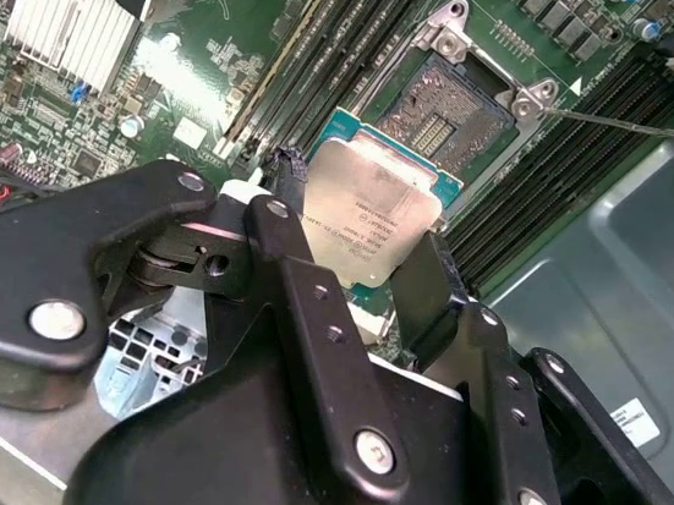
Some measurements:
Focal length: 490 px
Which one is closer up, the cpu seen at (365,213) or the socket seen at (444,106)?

the cpu

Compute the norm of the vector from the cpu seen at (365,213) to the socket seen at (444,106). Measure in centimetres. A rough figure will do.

10 centimetres

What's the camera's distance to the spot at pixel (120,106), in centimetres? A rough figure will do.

23 centimetres

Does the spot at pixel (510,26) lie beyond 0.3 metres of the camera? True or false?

false

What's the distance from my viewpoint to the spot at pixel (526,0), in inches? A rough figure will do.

8 inches

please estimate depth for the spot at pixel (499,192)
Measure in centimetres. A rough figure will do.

25 centimetres

